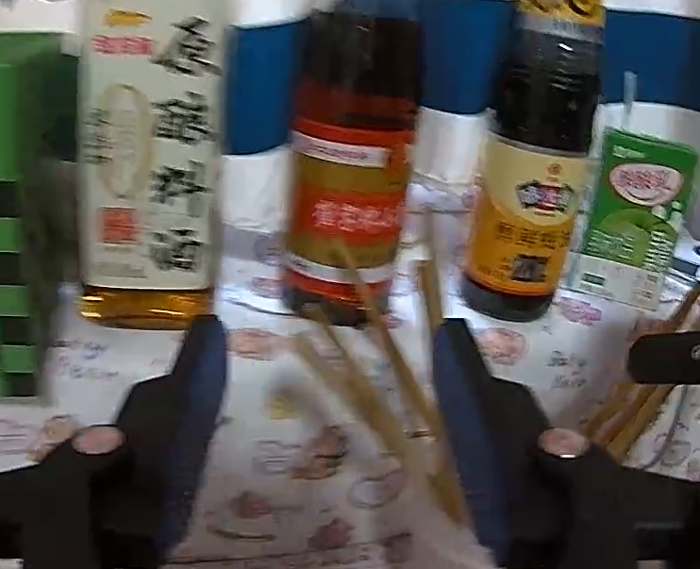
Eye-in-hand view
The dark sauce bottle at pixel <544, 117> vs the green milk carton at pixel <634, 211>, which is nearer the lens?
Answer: the dark sauce bottle
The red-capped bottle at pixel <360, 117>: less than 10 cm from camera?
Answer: no
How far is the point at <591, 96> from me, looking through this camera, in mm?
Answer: 272 mm
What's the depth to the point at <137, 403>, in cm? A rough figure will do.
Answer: 9 cm
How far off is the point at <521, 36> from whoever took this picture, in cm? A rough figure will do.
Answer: 27 cm
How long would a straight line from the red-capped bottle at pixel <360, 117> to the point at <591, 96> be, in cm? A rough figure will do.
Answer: 13 cm
